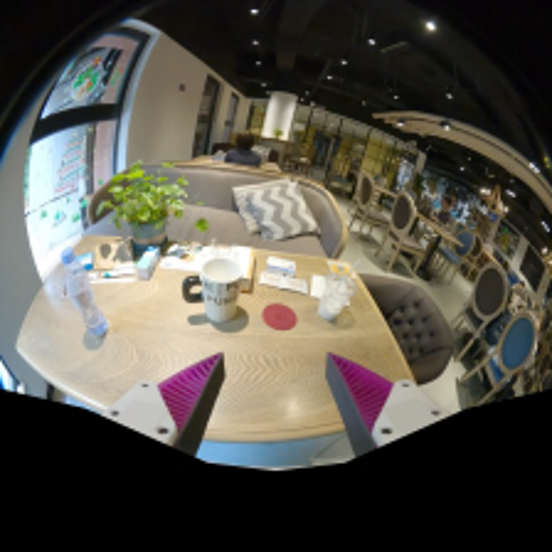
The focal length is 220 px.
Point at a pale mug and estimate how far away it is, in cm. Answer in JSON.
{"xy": [223, 272], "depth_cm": 47.6}
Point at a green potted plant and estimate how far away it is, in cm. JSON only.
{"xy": [141, 200], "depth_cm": 50.7}
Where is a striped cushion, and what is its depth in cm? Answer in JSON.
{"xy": [279, 210], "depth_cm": 135.6}
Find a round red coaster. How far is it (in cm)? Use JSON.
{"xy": [279, 316], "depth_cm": 54.4}
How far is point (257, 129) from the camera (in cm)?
524.1
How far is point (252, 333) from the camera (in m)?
0.483
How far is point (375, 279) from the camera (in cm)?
99.2
